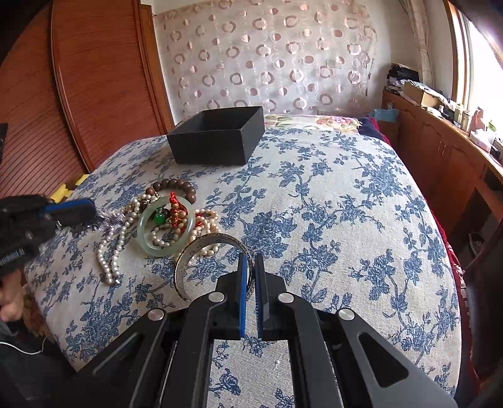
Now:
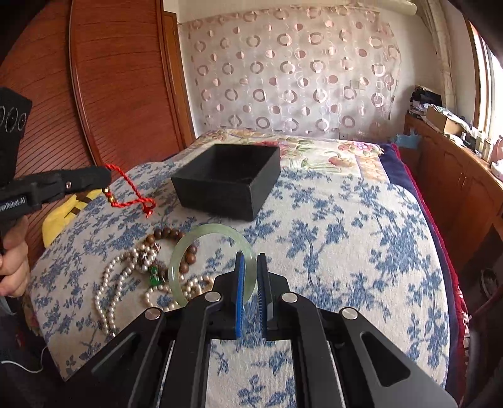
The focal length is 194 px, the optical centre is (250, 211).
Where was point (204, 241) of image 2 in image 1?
[202, 184]
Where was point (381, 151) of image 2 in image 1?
[359, 124]
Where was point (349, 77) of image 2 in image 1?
[325, 57]
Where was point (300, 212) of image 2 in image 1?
[286, 156]
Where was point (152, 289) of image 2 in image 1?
[157, 228]
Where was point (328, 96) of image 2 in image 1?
[305, 75]
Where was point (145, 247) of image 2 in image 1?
[146, 195]
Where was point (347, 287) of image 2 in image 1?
[338, 205]
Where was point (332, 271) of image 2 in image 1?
[322, 194]
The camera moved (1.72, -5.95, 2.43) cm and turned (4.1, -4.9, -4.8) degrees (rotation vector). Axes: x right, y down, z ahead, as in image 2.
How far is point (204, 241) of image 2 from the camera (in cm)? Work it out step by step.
Same point in image 1: (202, 184)
Lens distortion: small
Without the rotation = (202, 184) rotated by (-4.1, 4.9, 4.8) degrees = (221, 195)
Shift in y = 195 - 241 = -46 px
Pixels from centre = 195 - 211 = -16 px
Depth = (focal length · move down - pixels from centre · move ahead) / shift = (194 · (-5.95) - (-16) · 2.43) / (-46) = (-1154.3 - (-38.88)) / (-46) = -1115.42 / (-46) = 24.2 cm
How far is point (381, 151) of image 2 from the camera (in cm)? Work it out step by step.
Same point in image 1: (359, 124)
Lens distortion: too large to triangulate
Depth by eye ≈ 103.5 cm
